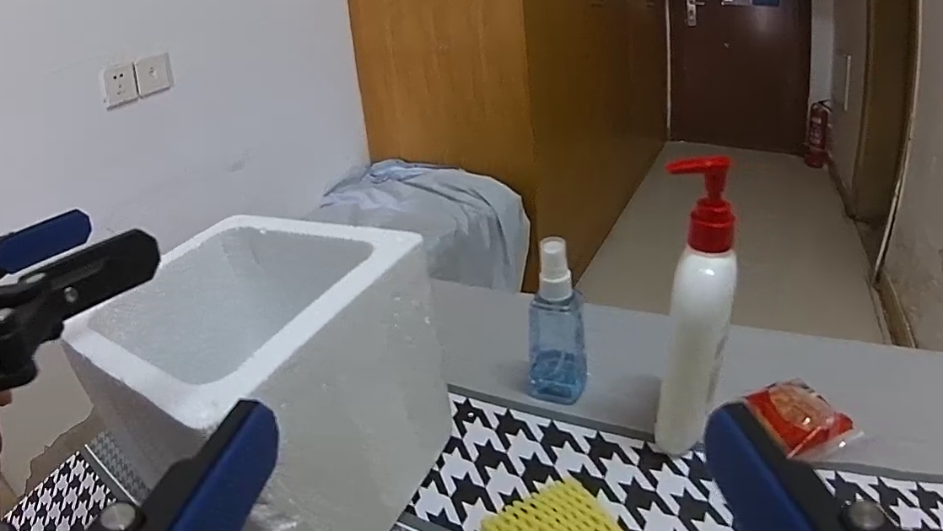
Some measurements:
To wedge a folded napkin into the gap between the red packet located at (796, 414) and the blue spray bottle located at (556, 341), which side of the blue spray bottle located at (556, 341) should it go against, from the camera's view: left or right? Right
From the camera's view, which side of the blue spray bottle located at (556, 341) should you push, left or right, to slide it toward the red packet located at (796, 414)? Left
